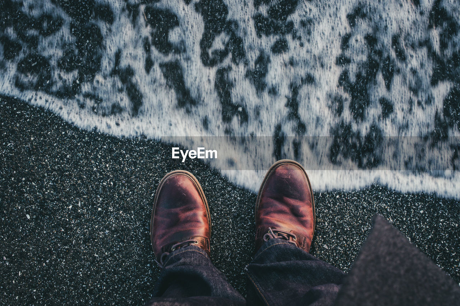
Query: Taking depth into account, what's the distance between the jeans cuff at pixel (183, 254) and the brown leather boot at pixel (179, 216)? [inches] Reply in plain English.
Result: The real-world distance between the jeans cuff at pixel (183, 254) and the brown leather boot at pixel (179, 216) is approximately 3.1 in.
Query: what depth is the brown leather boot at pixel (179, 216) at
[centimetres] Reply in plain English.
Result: From where the picture was taken, the brown leather boot at pixel (179, 216) is about 56.5 cm away.
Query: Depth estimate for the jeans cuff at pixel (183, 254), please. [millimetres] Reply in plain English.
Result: Relative to the camera, the jeans cuff at pixel (183, 254) sits at a depth of 514 mm.
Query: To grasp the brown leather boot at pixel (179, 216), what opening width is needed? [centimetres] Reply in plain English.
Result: Edge to edge, the brown leather boot at pixel (179, 216) spans 11.2 cm.
